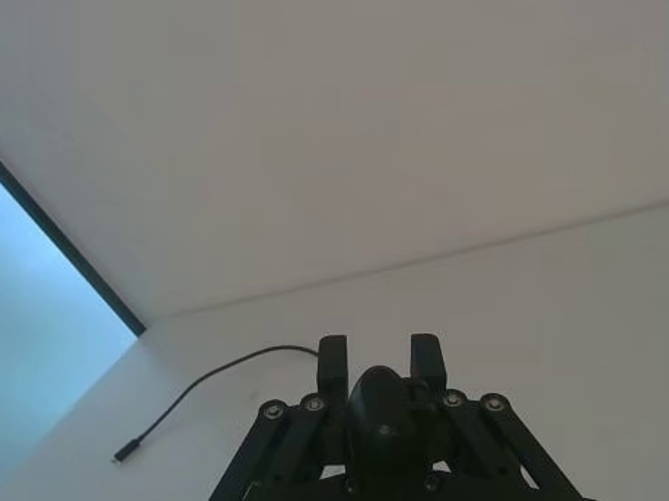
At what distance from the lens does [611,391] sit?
398 mm

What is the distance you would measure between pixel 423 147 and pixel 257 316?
31.8 cm

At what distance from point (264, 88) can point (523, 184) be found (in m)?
0.30

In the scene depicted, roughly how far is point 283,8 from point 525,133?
0.27 m

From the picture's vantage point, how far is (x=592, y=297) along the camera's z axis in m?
0.47

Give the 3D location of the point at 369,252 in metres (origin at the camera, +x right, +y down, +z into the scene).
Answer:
(0.045, 0.003, 0.737)

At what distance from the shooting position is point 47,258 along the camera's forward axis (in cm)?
103.0

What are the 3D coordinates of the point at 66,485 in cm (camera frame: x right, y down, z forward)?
(-31.3, 27.5, 67.8)

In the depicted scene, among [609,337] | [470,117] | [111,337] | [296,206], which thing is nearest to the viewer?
[609,337]

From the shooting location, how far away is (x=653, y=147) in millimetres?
521

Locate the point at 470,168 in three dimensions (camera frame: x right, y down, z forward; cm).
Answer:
(14.5, -8.8, 60.7)

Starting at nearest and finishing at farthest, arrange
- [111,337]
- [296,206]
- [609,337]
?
[609,337] → [296,206] → [111,337]

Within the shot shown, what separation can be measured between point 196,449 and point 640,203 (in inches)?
20.44

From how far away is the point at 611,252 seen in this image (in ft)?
1.65

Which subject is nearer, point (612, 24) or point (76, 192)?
point (612, 24)

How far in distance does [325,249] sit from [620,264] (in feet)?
1.24

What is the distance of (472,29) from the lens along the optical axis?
1.701ft

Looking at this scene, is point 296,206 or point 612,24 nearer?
point 612,24

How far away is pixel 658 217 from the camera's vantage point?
19.85 inches

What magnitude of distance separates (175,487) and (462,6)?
534 millimetres

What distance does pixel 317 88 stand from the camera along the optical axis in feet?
2.02

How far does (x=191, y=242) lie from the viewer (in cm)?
85.8

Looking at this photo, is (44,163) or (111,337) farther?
(111,337)
